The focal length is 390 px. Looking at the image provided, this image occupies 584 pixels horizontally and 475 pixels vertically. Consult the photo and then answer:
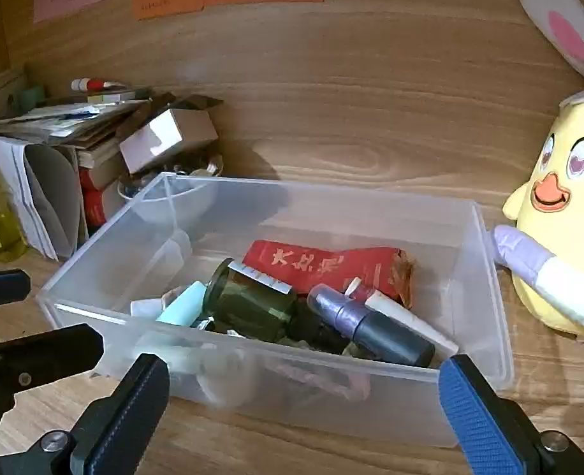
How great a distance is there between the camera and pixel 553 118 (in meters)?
0.281

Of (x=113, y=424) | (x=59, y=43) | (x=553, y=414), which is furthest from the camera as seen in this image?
(x=59, y=43)

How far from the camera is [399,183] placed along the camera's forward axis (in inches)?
14.59

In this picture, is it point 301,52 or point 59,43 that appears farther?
point 59,43

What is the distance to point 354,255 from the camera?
11.95 inches

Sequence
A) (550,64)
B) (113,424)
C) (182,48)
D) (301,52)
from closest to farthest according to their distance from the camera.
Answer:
1. (113,424)
2. (550,64)
3. (301,52)
4. (182,48)

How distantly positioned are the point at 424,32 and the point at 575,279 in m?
0.230

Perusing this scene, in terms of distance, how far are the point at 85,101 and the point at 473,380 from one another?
1.443 feet

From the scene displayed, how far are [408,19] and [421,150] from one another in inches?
4.80

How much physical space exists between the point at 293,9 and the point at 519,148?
0.239m

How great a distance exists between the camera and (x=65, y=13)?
372 mm

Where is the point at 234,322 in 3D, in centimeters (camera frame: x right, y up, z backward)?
(-3.7, -5.4, -24.5)

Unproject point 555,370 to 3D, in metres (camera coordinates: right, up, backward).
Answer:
(0.185, -0.091, -0.219)

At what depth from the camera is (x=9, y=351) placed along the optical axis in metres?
0.104

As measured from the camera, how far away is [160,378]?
106mm

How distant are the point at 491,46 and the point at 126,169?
36.8 centimetres

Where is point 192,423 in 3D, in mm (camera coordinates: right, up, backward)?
(-61, -112, -214)

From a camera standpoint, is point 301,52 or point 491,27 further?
point 301,52

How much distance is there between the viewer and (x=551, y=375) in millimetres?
217

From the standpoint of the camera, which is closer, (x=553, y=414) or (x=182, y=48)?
(x=553, y=414)

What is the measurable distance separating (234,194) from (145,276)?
9.8 centimetres

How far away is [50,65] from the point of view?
1.376 ft

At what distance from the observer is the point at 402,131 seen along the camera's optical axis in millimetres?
343
